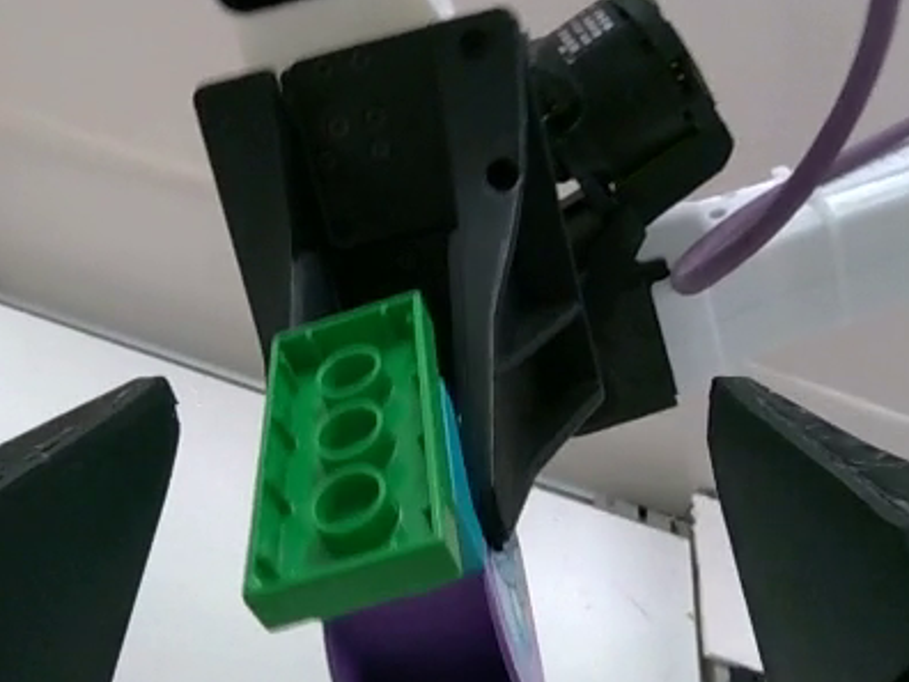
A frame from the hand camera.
Operator: Relative to the gripper, is the green brick at (354, 527) on the right?
Robot: no
Operator: In the frame, which way do you look from the green brick at (354, 527) to find the purple block at (434, 669): down or up?
Robot: down
